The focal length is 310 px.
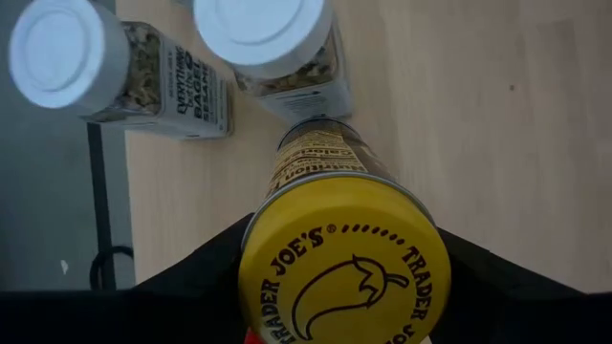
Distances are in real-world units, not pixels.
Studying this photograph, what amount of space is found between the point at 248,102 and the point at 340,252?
0.17 m

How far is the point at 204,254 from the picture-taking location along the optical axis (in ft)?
0.24

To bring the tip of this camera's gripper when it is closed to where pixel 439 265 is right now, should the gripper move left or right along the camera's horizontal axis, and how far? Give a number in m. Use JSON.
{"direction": "right", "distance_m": 0.020}

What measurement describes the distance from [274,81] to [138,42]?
0.200 feet

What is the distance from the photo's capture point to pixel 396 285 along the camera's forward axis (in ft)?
0.23

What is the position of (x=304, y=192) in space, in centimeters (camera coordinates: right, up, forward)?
(-0.1, -0.4, 7.2)

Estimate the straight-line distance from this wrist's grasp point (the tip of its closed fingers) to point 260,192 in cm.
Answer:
10.8

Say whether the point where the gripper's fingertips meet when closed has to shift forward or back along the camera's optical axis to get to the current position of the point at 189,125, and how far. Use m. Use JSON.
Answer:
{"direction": "forward", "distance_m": 0.057}

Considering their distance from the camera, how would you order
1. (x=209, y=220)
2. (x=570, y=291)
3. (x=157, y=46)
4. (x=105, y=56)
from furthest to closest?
(x=209, y=220), (x=157, y=46), (x=105, y=56), (x=570, y=291)

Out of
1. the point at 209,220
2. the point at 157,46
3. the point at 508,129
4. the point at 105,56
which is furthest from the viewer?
the point at 508,129

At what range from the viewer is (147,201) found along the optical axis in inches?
8.87

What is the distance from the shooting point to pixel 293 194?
7.3 centimetres

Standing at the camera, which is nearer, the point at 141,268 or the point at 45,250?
the point at 141,268

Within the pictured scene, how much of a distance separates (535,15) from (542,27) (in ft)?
0.05

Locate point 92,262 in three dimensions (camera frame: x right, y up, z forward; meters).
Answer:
(-0.935, -0.377, 1.327)

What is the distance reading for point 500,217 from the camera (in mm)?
312

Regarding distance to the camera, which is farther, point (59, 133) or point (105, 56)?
point (59, 133)

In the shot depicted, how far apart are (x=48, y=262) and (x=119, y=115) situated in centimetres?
170.7

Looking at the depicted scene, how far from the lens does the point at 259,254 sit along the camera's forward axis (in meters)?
0.07

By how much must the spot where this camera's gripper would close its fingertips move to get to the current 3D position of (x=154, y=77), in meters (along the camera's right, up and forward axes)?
(-0.077, 0.061, 0.024)

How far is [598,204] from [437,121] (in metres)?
0.17

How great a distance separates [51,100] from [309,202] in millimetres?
109

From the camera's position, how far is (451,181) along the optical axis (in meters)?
0.32

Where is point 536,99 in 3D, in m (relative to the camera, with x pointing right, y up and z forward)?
(0.229, 0.076, 0.307)

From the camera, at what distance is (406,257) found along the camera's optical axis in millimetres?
69

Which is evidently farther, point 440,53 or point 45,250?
point 45,250

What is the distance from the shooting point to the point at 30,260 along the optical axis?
1.40 metres
